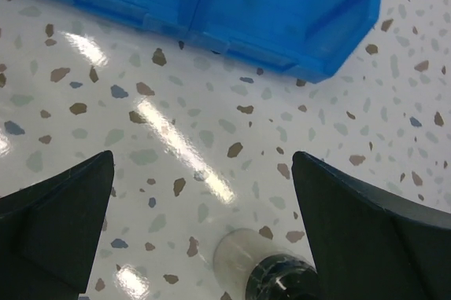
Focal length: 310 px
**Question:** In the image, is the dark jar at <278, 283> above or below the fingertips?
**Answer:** Below.

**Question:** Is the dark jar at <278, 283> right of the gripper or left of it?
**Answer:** Right.

